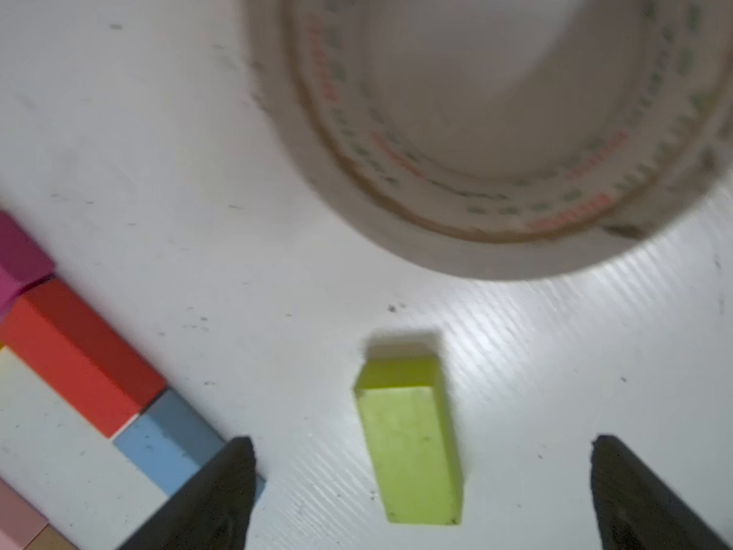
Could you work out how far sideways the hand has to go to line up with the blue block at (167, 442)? left by 10.4cm
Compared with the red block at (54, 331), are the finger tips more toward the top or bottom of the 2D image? bottom
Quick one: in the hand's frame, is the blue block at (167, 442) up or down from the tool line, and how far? down by 6.0cm
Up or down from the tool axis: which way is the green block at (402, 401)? down
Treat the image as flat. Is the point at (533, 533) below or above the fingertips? below
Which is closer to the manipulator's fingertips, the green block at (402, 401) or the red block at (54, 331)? the green block
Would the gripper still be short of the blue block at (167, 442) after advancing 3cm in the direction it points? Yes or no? yes
